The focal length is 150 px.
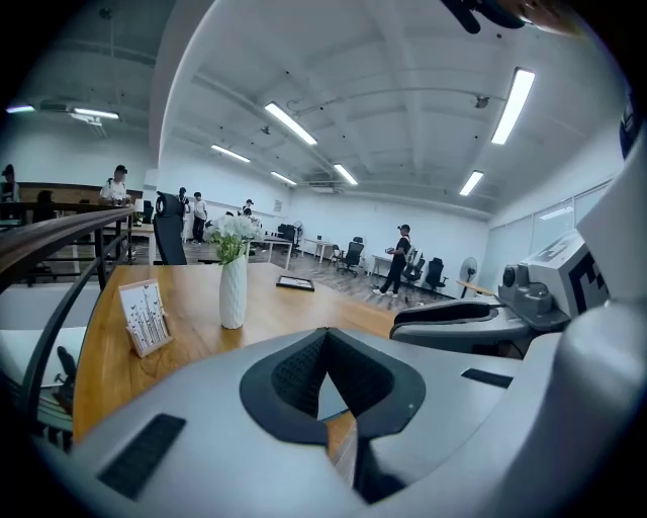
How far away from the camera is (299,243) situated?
6554 mm

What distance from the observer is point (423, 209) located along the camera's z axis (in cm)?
457.2

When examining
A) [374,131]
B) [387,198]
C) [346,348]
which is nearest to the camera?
[346,348]

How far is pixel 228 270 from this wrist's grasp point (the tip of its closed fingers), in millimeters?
334

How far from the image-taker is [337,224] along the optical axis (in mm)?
5971

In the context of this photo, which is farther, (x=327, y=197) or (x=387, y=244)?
(x=327, y=197)

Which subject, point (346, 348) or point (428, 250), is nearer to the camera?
point (346, 348)

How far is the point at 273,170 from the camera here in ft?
17.005

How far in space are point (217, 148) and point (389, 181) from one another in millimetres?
5375

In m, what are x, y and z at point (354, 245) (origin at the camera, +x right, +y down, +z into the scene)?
(0.961, -0.325, 4.804)

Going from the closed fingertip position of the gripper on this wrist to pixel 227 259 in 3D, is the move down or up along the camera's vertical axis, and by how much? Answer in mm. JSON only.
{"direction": "up", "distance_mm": 43}

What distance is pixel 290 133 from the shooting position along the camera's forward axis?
3.153m

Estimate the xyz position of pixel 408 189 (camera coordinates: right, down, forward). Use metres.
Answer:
(2.855, -2.223, 4.532)

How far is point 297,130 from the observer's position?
2.355 meters

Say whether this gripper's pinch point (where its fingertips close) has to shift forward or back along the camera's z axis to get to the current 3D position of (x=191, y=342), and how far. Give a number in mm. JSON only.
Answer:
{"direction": "forward", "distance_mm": 153}

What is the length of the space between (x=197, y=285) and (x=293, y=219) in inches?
267.62

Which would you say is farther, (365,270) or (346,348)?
(365,270)

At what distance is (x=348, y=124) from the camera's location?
2866 mm

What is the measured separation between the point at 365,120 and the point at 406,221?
339.7 centimetres

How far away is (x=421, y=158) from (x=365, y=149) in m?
1.550

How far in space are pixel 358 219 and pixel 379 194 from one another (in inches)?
46.45

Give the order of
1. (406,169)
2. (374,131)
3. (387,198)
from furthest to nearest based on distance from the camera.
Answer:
(387,198)
(406,169)
(374,131)

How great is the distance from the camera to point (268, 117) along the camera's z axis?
258.6cm

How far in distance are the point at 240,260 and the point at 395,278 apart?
3743mm

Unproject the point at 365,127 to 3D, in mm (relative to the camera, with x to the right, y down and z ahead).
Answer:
(964, -2989, 2894)

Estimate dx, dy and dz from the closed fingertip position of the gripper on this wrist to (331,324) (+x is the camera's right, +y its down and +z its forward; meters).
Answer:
(0.017, 0.193, 0.407)

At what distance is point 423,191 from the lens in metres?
4.308
